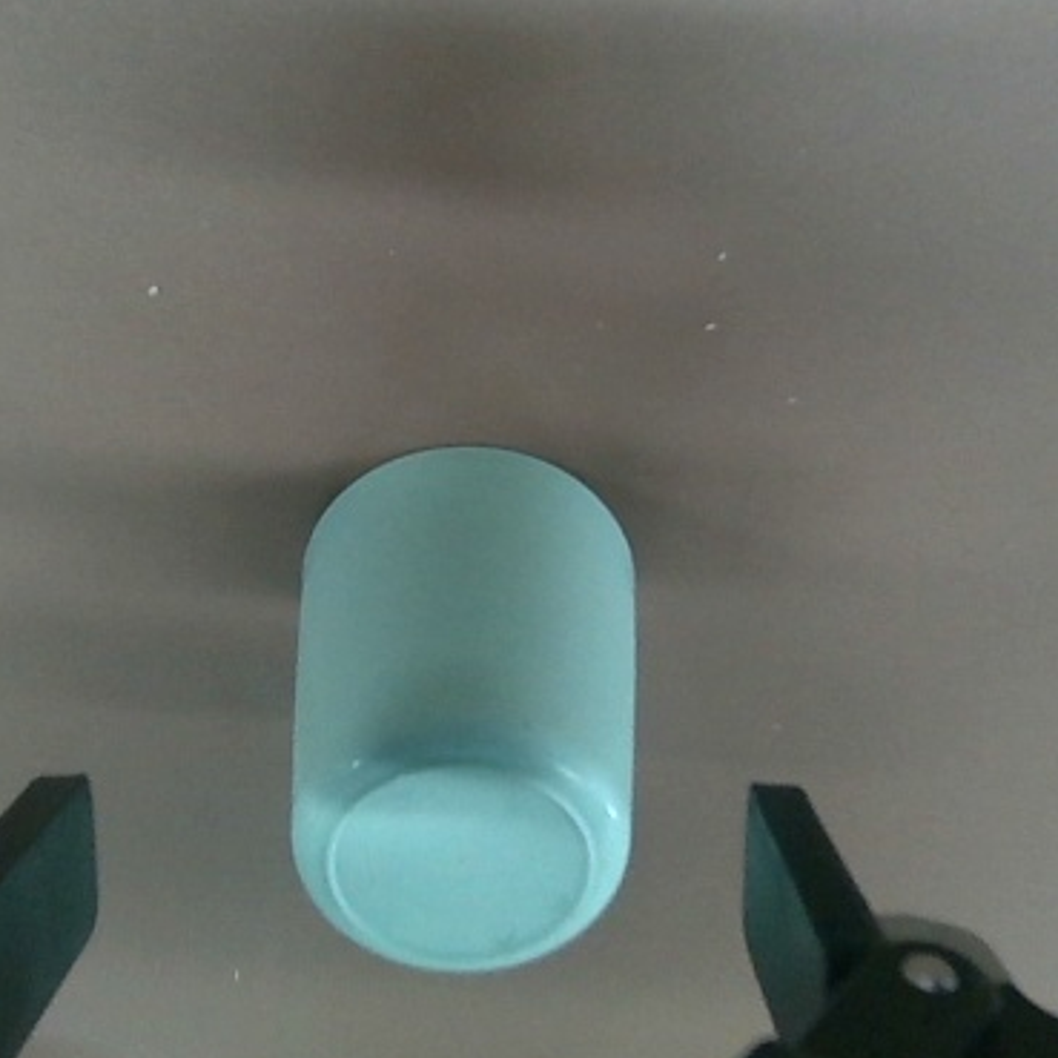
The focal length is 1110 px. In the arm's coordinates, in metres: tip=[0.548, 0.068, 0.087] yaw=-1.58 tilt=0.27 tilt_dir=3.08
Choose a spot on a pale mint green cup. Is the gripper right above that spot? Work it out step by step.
Pale mint green cup: at (468, 609)
Where the gripper would land: (433, 775)
Error right in the picture ≈ 0.005 m
Error up in the picture ≈ 0.008 m
Picture right, in the arm's axes = (cos(yaw), sin(yaw)) = (cos(-1.58), sin(-1.58)) = (-0.009, -1.000)
Picture up, in the arm's axes = (-sin(yaw), cos(yaw)) = (1.000, -0.009)
Move = error right · picture right + error up · picture up = 0.005 · (-0.009, -1.000) + 0.008 · (1.000, -0.009) = (0.008, -0.005) m
Target = tip + move = (0.548, 0.068) + (0.008, -0.005) = (0.556, 0.063) m
Length of the move = √(0.008² + (-0.005)²) = 0.009 m
Lined up (within 0.02 m)? 0.009 < 0.02, so yes
